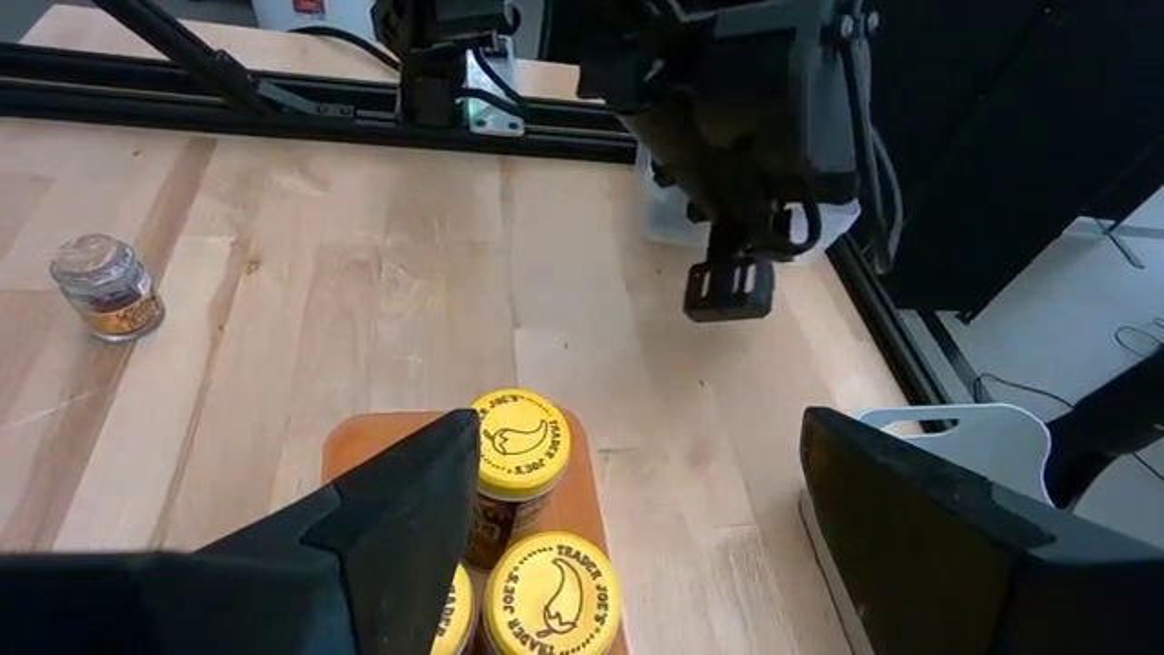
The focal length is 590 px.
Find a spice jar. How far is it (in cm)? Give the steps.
Position in the image: (99, 272)
Endpoints: (76, 239), (140, 336)
Apparent span = √((140 − 76)² + (336 − 239)²) = 116 px
Real span ≈ 6.3 cm
Distance from the camera = focal length × real span / apparent span = 590 × 6.3 / 116 = 32.0 cm
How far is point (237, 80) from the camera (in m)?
0.47
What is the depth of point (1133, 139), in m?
1.37
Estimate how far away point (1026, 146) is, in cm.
135.9
